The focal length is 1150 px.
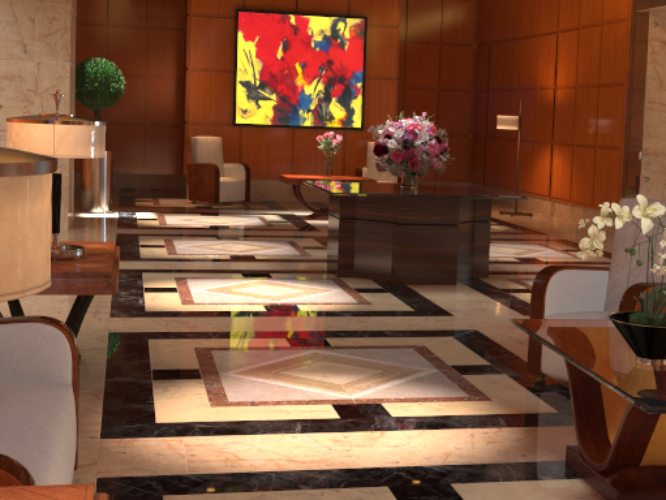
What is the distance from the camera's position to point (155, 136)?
63.9 feet

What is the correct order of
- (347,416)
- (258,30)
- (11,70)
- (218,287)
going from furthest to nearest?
(258,30) > (11,70) > (218,287) > (347,416)

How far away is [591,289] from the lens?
6.02 meters

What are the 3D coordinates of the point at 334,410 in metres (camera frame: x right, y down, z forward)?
(0.01, 0.73, 5.30)

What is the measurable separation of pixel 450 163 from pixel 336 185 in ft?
35.3

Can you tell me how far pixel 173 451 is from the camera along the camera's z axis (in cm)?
463

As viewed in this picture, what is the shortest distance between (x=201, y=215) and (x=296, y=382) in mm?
9273

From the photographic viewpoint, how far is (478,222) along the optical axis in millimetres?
9793

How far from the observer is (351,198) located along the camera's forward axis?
957 cm

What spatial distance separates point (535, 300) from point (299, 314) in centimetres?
227

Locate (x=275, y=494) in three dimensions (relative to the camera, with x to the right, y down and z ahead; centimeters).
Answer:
(-20, 86, 413)

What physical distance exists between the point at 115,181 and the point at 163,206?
3.65m

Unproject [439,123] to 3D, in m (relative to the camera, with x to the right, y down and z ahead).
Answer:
(1.89, -2.25, 20.29)

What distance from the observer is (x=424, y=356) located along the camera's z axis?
655 cm

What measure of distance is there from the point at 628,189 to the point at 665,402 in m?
10.9

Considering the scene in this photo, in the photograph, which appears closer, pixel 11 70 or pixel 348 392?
pixel 348 392

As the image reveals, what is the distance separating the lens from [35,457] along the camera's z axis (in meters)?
3.23

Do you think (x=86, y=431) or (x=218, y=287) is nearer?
(x=86, y=431)

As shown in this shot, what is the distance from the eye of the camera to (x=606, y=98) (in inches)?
576

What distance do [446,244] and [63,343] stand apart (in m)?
5.53

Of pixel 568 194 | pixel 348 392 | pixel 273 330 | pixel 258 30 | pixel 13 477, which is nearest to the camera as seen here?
pixel 13 477

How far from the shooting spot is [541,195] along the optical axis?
1701 cm
